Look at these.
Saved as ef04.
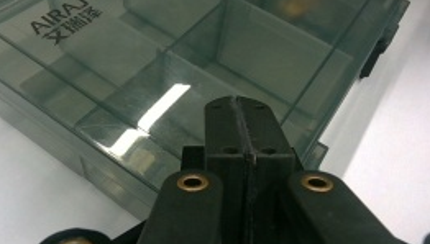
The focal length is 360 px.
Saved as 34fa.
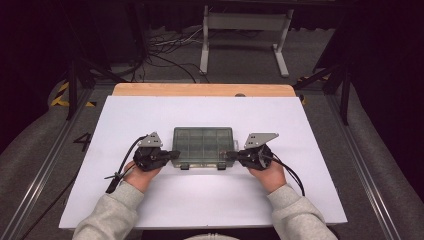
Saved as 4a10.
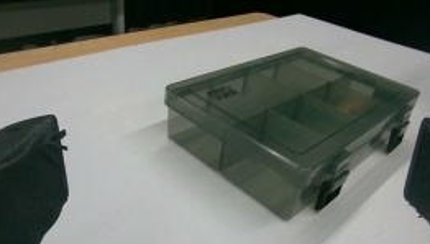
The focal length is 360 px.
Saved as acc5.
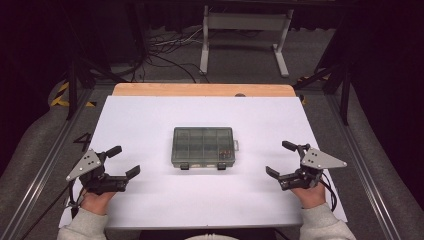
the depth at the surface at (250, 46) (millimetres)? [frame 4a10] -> 538 millimeters
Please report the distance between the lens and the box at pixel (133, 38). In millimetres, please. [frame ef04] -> 144 millimeters
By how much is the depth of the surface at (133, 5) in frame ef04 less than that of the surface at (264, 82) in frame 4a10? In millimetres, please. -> 131 millimeters
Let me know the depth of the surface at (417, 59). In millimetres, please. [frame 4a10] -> 584 millimeters
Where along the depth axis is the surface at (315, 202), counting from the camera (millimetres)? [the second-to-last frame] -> 250 millimeters
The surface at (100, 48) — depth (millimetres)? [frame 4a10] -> 509 millimeters
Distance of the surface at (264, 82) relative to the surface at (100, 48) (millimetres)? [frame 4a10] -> 279 millimeters
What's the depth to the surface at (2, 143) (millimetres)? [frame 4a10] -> 71 millimeters
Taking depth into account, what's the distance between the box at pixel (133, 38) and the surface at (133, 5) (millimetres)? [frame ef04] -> 70 millimeters
